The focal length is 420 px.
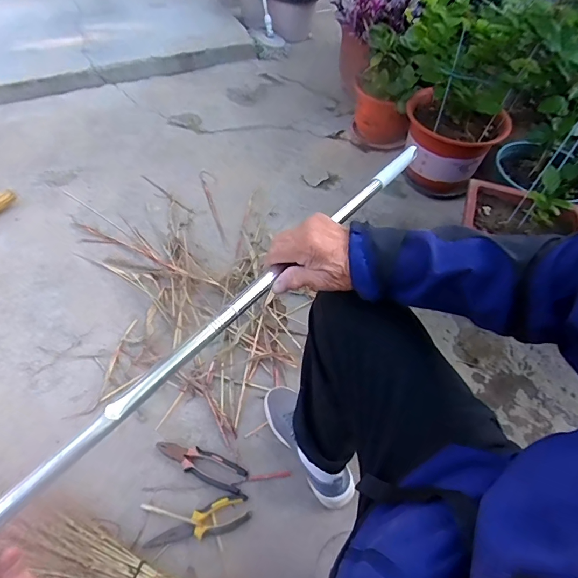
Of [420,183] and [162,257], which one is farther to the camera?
[420,183]

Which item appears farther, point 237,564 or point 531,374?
point 531,374

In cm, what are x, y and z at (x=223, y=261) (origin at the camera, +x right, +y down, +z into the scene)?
(-19.3, -8.0, 123.2)

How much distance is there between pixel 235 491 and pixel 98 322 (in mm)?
534

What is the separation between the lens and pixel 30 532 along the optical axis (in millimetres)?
723

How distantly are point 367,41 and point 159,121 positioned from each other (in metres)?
0.886

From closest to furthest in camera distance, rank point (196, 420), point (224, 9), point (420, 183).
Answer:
point (196, 420)
point (420, 183)
point (224, 9)

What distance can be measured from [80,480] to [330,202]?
106.1 centimetres

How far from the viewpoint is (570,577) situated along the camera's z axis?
0.178 meters

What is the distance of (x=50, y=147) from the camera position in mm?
1494

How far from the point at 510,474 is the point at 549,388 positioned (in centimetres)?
90.8

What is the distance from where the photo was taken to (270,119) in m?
1.784

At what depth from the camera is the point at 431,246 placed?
0.455 metres

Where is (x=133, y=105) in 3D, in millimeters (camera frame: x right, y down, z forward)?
(-651, -766, 1741)

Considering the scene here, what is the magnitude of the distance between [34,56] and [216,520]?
198.8cm

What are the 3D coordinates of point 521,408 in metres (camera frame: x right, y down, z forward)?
(0.560, 0.287, 1.003)

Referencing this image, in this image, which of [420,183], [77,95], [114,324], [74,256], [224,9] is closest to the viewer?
[114,324]

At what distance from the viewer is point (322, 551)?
31.28 inches

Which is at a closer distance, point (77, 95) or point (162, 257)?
point (162, 257)

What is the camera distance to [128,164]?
146.6 centimetres

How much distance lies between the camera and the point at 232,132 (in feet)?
5.544

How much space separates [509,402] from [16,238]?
1413mm

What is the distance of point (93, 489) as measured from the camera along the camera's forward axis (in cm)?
84.7
